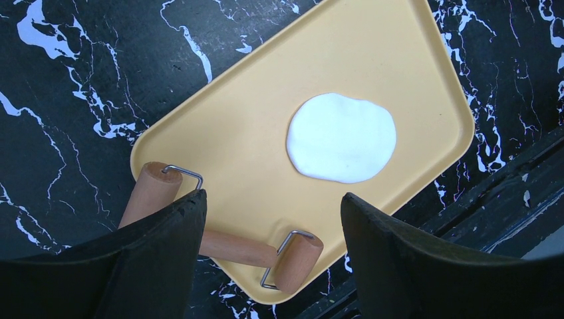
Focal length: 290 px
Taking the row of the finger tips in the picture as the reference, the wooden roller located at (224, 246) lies below it.
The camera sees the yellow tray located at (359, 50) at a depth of 272mm.
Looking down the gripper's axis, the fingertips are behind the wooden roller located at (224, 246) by 21mm.
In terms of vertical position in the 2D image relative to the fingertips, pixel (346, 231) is further down.
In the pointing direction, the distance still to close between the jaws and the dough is 121mm.
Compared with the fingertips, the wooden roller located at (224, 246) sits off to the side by 43mm to the left.
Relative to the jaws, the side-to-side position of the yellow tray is 81mm to the right.
